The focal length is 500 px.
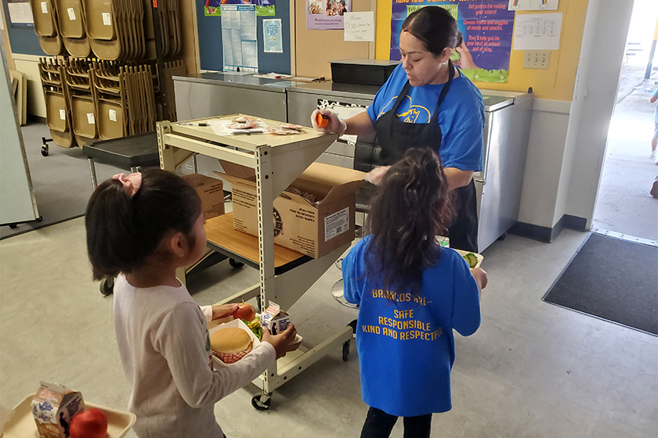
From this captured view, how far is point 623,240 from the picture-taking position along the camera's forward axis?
10.9ft

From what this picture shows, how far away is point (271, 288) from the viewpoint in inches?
64.9

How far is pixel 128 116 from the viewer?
4750 mm

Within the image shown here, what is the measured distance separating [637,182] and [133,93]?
15.1ft

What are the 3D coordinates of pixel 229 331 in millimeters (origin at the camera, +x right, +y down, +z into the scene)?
(-242, 275, 1229)

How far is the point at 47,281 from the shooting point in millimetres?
2801

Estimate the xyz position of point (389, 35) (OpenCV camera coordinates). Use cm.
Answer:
(42, -128, 350)

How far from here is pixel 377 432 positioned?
1.37 m

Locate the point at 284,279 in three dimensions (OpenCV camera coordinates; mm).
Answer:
(-148, 203, 1685)

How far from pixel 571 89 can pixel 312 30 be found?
6.28 feet

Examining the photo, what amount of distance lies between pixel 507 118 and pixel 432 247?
201 cm

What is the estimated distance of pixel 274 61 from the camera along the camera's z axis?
419 centimetres

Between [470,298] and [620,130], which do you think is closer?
[470,298]

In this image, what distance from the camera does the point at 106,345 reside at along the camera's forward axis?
2.25 meters

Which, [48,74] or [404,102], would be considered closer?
[404,102]

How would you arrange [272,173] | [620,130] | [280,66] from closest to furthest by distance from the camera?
[272,173], [280,66], [620,130]

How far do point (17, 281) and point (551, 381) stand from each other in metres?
2.76

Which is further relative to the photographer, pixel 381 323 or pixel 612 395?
pixel 612 395

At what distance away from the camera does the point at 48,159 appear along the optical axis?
206 inches

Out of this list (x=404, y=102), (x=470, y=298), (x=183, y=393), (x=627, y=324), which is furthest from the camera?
(x=627, y=324)

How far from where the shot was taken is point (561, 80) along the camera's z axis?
2.99 meters

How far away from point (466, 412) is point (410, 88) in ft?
3.93

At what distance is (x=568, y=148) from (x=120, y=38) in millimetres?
3806
